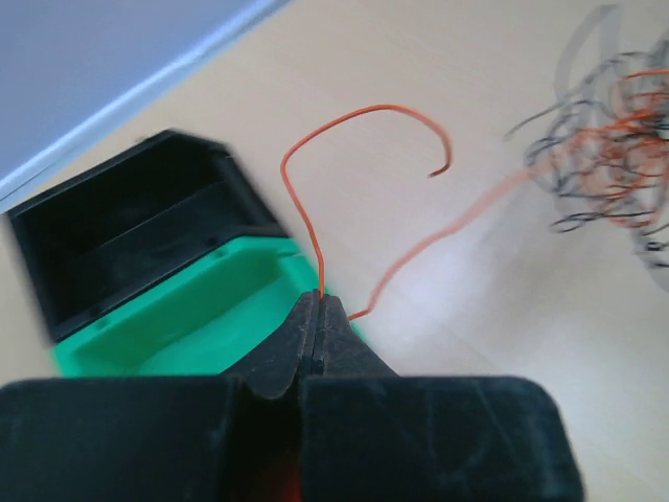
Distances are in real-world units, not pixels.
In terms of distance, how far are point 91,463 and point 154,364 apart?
1.096 ft

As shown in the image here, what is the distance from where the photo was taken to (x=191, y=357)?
333 mm

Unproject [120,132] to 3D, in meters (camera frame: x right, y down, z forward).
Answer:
(-0.237, -0.136, 0.443)

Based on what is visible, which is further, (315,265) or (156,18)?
(156,18)

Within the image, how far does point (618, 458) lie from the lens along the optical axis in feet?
0.986

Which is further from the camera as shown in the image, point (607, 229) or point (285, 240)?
point (607, 229)

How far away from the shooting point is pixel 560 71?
0.468m

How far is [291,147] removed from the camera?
1.401 ft

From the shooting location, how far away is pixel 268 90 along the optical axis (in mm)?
463

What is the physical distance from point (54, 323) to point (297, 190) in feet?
0.750

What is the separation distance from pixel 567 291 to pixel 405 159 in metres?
0.196

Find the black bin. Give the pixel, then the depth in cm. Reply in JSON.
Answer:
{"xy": [125, 235], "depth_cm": 37.9}

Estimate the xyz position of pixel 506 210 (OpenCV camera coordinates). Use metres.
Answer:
(0.162, -0.044, 0.392)

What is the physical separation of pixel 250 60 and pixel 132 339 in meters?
0.353

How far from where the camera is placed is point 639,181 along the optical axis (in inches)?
15.83

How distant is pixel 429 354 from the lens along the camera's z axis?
1.101ft

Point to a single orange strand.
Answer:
[294, 197]

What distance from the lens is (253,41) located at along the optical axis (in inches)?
19.65

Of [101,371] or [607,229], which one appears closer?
[101,371]

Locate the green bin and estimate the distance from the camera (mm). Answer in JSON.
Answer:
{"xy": [200, 314], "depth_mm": 322}
